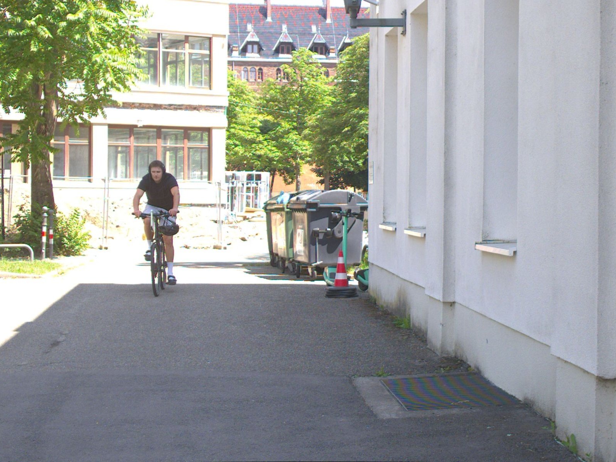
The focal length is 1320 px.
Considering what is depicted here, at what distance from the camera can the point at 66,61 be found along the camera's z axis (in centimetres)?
2613

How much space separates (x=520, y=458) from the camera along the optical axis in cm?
718

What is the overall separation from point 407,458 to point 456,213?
4202 millimetres

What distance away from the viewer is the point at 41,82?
26106 millimetres

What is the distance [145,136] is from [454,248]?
158ft

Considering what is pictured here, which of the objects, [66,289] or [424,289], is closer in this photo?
[424,289]

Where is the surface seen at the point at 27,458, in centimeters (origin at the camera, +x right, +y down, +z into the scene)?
(-161, 130, 758)

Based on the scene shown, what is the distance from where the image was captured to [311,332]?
44.6ft

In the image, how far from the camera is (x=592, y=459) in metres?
6.95

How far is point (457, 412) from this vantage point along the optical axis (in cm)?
879

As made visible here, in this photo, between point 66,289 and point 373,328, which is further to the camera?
point 66,289

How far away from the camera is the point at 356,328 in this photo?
45.8 ft

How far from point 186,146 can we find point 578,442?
52822 mm

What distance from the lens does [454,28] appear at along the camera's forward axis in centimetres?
1108

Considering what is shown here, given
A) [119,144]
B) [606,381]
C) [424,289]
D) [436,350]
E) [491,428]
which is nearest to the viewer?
[606,381]

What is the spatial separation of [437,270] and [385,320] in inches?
113

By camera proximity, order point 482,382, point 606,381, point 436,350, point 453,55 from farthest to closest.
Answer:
point 436,350
point 453,55
point 482,382
point 606,381

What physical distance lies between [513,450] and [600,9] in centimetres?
247

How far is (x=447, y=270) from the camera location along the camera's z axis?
1142cm

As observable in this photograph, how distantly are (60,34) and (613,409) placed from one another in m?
20.3

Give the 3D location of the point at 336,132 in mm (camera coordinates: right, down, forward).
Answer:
(1530, -5234, 70478)

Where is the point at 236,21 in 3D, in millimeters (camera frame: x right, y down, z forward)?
(-3263, -9540, 60405)

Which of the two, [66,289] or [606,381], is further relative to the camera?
[66,289]
